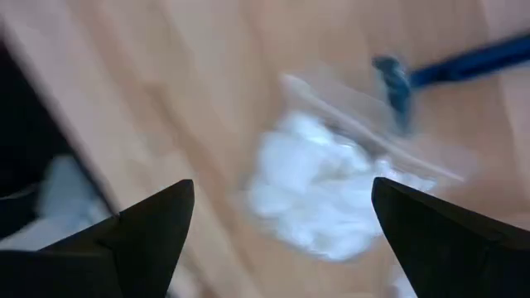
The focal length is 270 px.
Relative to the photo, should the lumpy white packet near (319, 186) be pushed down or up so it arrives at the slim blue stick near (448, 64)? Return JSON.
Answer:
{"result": "up"}
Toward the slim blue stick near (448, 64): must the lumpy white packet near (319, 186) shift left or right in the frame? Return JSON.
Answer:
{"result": "right"}
